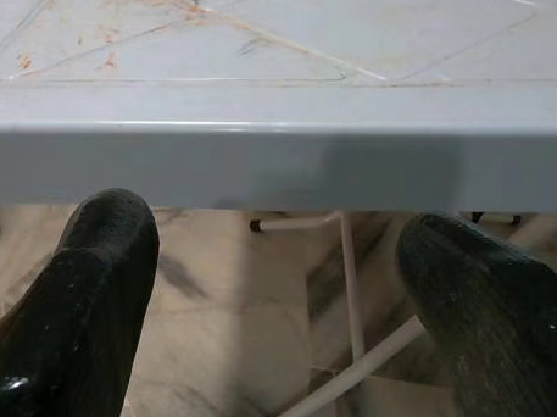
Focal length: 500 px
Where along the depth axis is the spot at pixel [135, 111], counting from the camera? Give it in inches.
7.3 inches
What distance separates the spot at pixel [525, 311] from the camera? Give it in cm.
6.7 centimeters
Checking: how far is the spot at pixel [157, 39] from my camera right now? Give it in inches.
9.0 inches
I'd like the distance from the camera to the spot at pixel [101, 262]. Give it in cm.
6.9 centimeters
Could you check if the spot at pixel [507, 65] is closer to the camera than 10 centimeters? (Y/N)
N
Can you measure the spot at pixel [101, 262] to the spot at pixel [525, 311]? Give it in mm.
58 millimeters
